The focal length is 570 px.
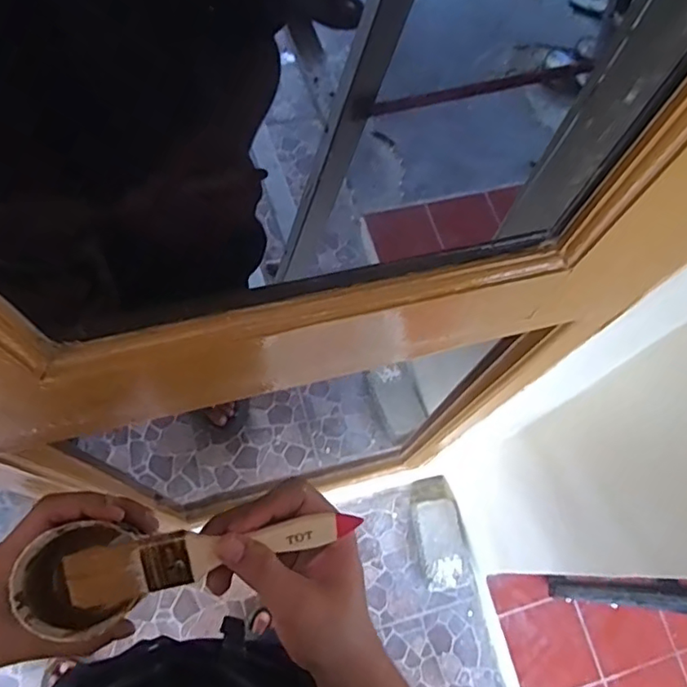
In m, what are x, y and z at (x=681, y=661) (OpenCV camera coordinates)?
(0.818, 0.769, 1.343)

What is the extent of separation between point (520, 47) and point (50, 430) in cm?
262.2

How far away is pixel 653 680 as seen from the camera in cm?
133.2

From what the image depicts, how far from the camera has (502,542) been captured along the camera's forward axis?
1.348 meters

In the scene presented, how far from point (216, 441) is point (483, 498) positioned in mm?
715

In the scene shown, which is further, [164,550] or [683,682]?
[683,682]

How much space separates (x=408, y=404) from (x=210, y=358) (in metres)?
1.238

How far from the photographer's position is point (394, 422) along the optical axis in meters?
1.554

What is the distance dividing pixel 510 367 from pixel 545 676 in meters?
1.065

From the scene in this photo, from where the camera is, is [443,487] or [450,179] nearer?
[443,487]

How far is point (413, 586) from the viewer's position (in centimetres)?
141.5

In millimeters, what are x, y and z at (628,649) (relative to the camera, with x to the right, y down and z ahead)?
(691, 743, 1349)

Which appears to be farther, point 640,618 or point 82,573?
point 640,618

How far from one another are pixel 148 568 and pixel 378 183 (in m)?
1.663

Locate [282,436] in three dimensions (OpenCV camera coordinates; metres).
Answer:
(-0.165, 0.256, 1.553)

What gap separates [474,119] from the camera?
6.380ft

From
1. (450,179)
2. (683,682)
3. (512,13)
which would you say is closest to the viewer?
(683,682)

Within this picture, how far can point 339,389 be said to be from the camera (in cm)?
162.2

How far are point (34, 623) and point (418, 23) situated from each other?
8.587 ft

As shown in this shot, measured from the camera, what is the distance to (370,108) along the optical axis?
2.856ft

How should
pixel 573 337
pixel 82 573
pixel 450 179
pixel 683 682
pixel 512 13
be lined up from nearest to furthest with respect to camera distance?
pixel 82 573 < pixel 573 337 < pixel 683 682 < pixel 450 179 < pixel 512 13

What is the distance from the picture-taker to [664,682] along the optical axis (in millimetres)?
1331

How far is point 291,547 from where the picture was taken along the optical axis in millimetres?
323
